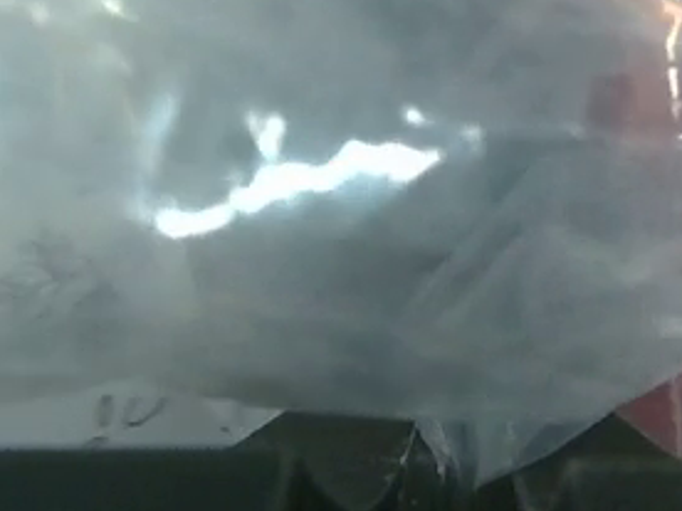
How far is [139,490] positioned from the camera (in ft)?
0.110

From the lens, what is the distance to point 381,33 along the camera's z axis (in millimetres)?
119

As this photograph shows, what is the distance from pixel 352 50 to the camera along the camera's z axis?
0.386 ft

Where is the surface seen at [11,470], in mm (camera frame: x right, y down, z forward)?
(-11, 7, 35)

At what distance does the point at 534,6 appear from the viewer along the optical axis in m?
0.124

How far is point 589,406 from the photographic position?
0.094 meters

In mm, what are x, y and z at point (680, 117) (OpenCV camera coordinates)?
(48, -19, 131)

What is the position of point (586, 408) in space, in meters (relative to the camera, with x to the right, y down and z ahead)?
(0.024, 0.015, 0.092)

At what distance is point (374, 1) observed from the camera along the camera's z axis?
11.7 cm

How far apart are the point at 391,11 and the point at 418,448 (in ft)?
0.198

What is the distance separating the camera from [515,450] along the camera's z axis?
7.8 centimetres

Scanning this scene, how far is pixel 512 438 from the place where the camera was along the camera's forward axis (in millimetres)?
81

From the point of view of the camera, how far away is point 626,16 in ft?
0.415
